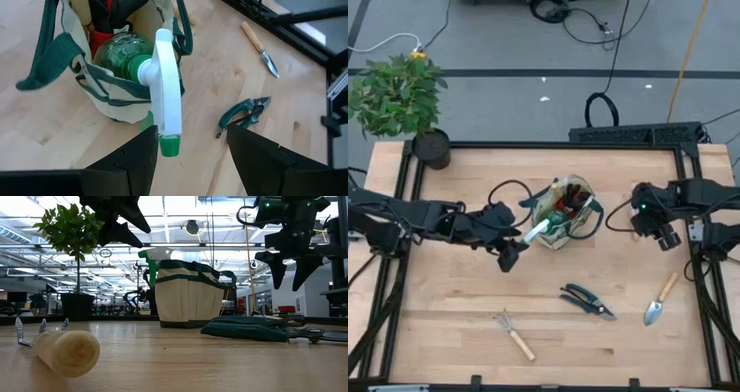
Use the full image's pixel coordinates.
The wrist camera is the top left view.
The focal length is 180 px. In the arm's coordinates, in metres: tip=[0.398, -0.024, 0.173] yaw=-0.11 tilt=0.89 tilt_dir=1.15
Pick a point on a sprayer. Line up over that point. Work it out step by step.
Sprayer: at (158, 81)
Spot straight below the gripper: (140, 166)
Error right in the picture: about -0.021 m (as if seen from straight overhead; perspective puts the point's pixel right of the landing spot)
Error up in the picture: about 0.036 m
Picture right, in the arm's axes = (cos(yaw), sin(yaw)) = (cos(-0.11), sin(-0.11)) = (0.994, -0.110)
Picture up, in the arm's axes = (-sin(yaw), cos(yaw)) = (0.110, 0.994)
Move = error right * picture right + error up * picture up = -0.021 * (0.994, -0.110) + 0.036 * (0.110, 0.994) = (-0.017, 0.038) m
Goal = tip + move = (0.398, -0.024) + (-0.017, 0.038) = (0.381, 0.014) m
Distance to move = sqrt((-0.017)^2 + 0.038^2) = 0.042 m
Lined up already (within 0.02 m)? 0.042 >= 0.02, so no
